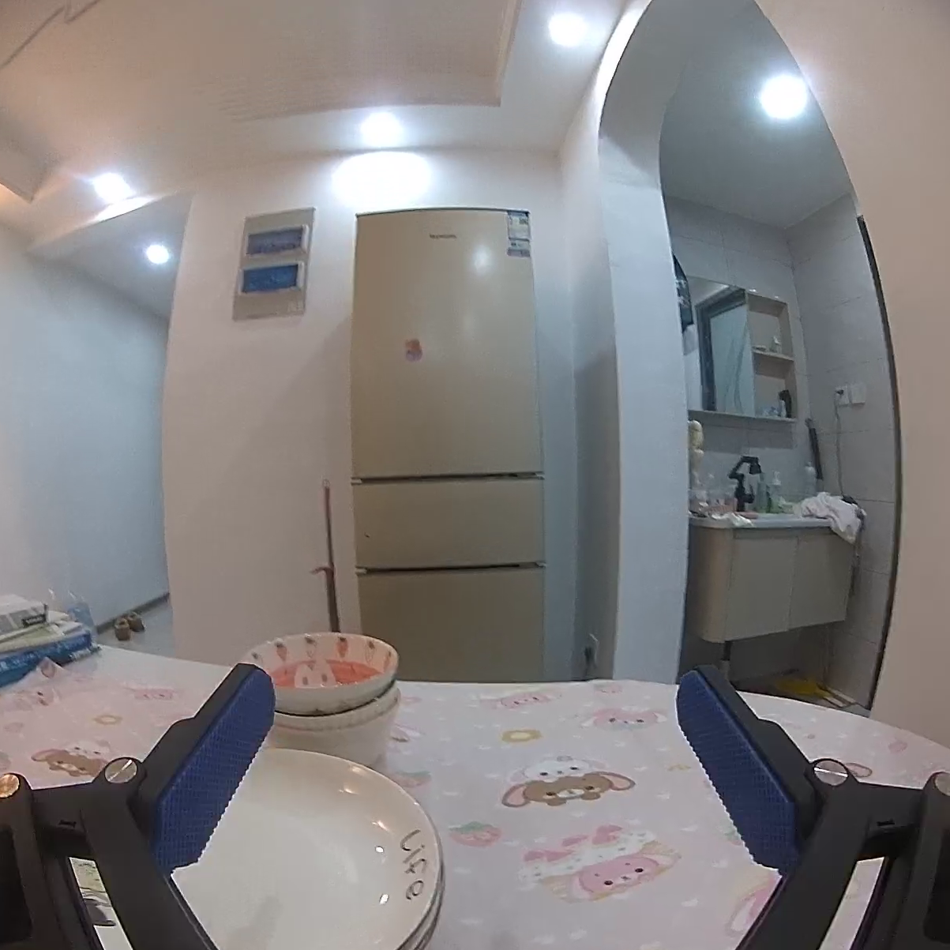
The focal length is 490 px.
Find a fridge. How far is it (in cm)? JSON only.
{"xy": [444, 387], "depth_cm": 123.6}
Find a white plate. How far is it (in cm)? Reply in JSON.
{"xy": [317, 872], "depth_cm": 20.6}
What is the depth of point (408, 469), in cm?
124.8
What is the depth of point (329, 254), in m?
1.627
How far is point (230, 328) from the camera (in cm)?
161.8
